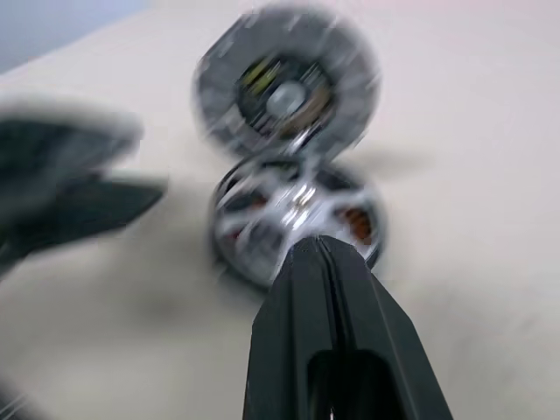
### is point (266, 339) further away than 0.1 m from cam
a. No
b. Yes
a

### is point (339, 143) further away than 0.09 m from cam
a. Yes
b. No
a

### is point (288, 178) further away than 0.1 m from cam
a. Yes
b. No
a

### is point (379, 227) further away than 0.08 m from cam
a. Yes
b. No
a

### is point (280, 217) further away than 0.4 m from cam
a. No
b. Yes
a

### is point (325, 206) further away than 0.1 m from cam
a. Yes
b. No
a

